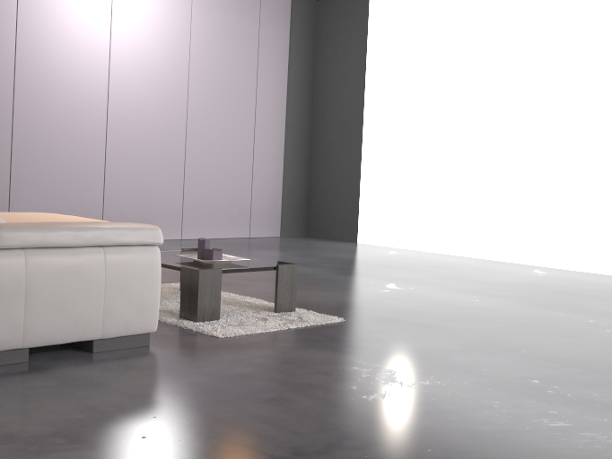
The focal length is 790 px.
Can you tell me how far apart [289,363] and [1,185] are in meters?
4.87

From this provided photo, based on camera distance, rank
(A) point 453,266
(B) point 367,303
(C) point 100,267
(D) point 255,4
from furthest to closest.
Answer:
(D) point 255,4 > (A) point 453,266 > (B) point 367,303 > (C) point 100,267

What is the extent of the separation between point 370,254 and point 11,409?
595 cm

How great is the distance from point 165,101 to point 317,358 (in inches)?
219

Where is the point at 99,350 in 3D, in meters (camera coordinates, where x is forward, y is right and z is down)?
(3.33, -0.87, 0.51)

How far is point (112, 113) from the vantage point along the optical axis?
26.2 ft

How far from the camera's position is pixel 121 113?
8069mm

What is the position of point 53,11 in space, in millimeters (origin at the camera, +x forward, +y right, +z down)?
(7434, -2421, -2093)

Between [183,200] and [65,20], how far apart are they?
2.30 m

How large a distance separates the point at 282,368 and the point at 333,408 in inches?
21.1

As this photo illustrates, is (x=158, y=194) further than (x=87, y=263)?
Yes

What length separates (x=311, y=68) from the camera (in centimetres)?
999

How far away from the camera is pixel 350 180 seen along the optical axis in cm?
962

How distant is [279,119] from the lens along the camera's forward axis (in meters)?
9.64

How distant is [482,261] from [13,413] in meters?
6.23

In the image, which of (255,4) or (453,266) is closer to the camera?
(453,266)

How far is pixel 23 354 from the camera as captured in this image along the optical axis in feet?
10.1

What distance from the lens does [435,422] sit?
2646mm

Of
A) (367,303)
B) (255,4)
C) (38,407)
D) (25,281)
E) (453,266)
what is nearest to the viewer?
(38,407)

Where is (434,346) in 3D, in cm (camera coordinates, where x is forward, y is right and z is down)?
(384, 61, 55)

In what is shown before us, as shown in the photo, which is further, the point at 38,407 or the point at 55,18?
the point at 55,18

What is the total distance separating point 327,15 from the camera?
985cm

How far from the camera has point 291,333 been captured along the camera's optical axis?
13.0 feet
